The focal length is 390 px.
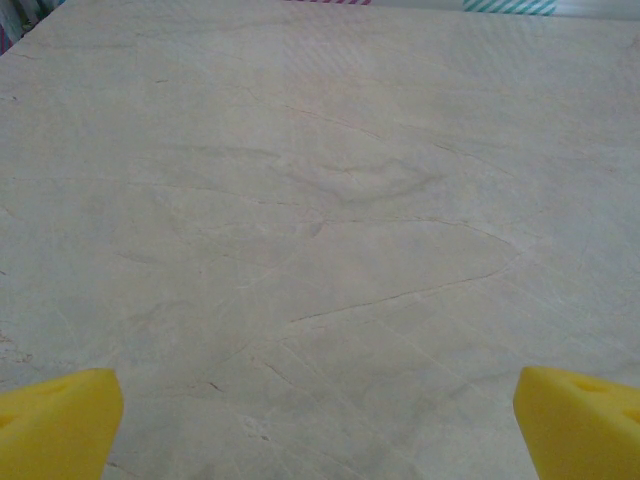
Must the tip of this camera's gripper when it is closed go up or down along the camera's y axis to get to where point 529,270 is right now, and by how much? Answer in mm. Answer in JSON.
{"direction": "up", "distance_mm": 21}

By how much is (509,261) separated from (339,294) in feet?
0.28

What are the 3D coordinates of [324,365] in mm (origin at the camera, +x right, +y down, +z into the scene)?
(4, 50, 157)

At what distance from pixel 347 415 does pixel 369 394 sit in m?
0.01

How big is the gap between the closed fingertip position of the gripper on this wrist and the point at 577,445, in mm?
53

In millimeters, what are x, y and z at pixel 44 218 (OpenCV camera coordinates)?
(-139, -12, 201)

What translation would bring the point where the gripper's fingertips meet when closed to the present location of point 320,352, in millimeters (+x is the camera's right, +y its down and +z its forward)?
(2, 10, 68)

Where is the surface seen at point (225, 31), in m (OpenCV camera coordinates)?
(-0.076, -0.180, 0.334)

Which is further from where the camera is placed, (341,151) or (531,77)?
(531,77)

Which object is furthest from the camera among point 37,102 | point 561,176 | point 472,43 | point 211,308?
point 472,43

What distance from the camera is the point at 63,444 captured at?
0.243 feet

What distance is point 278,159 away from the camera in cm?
23.3

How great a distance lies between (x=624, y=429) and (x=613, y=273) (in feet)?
0.52

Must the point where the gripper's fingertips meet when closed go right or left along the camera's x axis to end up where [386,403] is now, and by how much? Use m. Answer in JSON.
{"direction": "right", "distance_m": 0.027}

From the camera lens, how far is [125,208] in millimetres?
207

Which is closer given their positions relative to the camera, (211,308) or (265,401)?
(265,401)

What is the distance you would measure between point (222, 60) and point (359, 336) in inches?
9.61

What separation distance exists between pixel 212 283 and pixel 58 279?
0.07m

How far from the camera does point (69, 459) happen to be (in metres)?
0.08

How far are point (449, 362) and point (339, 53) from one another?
0.839 feet

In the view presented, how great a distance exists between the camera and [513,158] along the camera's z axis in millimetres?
239

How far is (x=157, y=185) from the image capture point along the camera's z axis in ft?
0.71

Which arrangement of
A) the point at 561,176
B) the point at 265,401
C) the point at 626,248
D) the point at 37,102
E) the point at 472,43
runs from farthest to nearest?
the point at 472,43
the point at 37,102
the point at 561,176
the point at 626,248
the point at 265,401

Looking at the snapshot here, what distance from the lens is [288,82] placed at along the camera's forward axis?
0.29 metres

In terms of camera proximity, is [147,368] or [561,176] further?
[561,176]

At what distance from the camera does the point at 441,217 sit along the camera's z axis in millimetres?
208

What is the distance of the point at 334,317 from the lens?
0.17m
